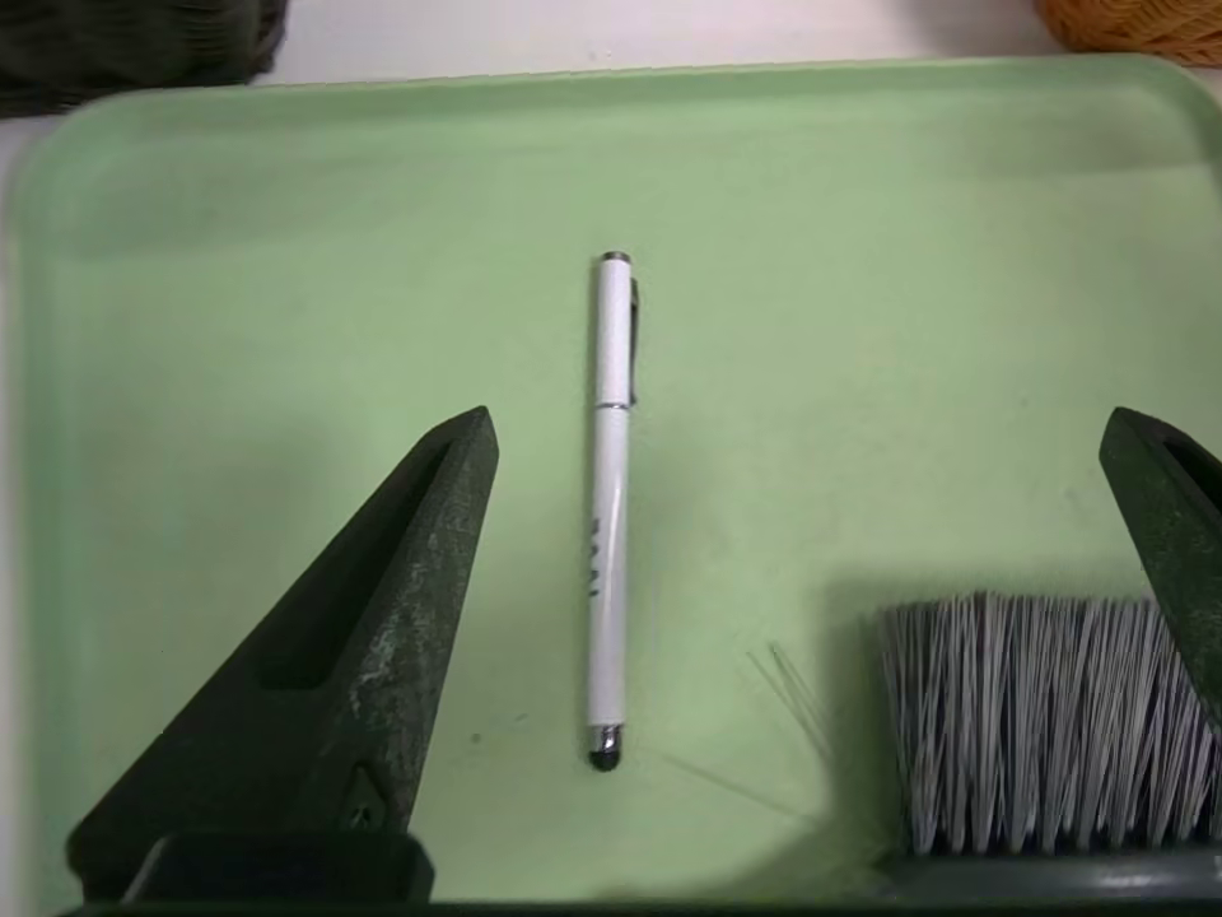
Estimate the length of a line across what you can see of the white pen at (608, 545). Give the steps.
Real size ≈ 14.0 cm
Edges: (601, 769), (619, 253)
Apparent size = √((619 − 601)² + (769 − 253)²) = 516 px
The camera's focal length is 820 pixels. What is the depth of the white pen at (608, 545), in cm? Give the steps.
Depth = focal length × real size / apparent size = 820 × 14.0 / 516 = 22.2 cm
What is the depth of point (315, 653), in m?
0.078
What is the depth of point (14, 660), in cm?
18.7
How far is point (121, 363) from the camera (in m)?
0.206
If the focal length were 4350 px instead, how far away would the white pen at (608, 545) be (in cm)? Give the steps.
Depth = focal length × real size / apparent size = 4350 × 14.0 / 516 = 118.0 cm
